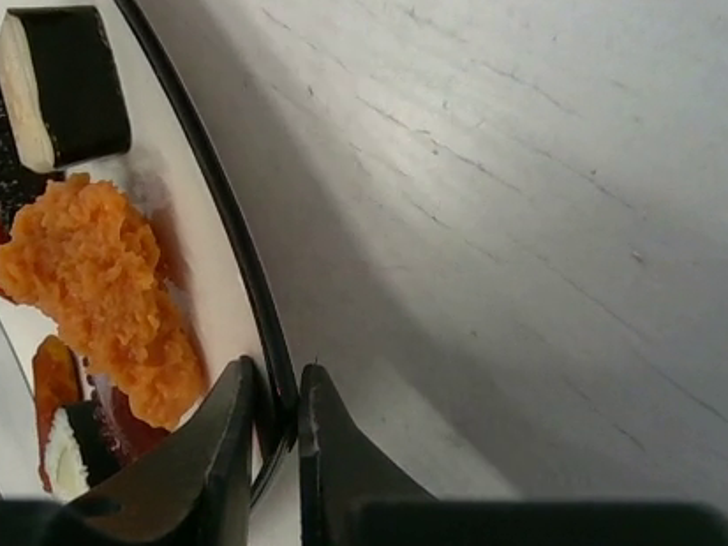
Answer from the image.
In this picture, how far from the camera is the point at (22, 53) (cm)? 17.1 centimeters.
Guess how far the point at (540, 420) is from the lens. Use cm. 13.3 centimeters, roughly.
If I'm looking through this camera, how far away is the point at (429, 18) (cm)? The depth is 13.4 centimeters.
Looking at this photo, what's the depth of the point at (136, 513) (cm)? The point at (136, 513) sits about 6.6 centimeters away.
